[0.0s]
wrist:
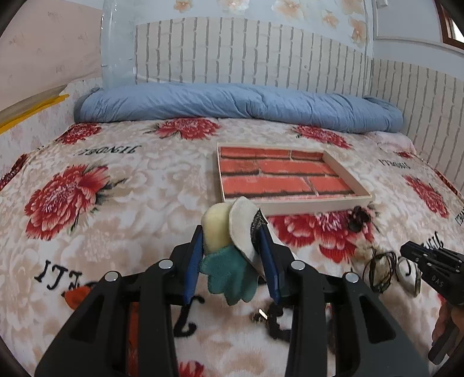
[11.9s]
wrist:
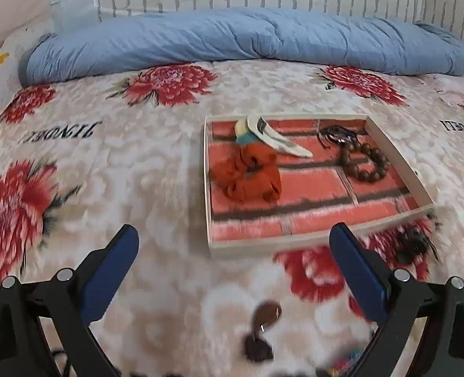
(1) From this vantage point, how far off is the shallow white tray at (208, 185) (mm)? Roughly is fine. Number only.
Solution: 298
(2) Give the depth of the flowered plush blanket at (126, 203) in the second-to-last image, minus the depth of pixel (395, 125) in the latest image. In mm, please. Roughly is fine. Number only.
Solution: -128
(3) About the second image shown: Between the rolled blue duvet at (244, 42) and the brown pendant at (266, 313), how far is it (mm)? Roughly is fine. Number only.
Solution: 706
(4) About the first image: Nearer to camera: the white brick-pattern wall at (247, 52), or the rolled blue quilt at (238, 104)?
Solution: rolled blue quilt
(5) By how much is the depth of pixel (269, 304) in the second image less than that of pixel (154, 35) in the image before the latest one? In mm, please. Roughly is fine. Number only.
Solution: 602
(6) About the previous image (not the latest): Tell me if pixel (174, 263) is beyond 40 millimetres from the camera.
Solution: Yes
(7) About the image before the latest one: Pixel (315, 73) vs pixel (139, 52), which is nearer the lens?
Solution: pixel (139, 52)
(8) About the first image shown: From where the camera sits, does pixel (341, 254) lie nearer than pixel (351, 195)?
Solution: Yes
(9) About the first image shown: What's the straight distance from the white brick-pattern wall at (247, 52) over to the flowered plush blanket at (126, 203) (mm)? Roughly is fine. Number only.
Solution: 1175
